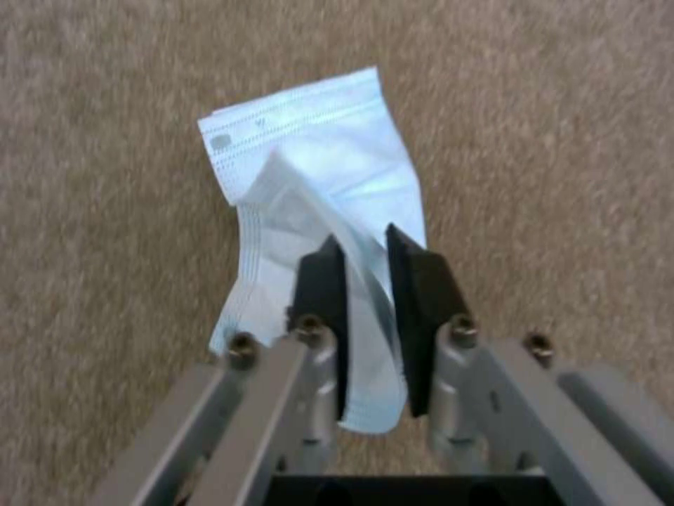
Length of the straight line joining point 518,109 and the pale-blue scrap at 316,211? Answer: They're about 5.8in apart.
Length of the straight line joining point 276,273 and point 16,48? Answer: They're about 8.4in apart.
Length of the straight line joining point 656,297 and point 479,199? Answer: They're about 4.2in apart.
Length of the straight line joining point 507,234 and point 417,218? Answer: They're about 2.6in apart.
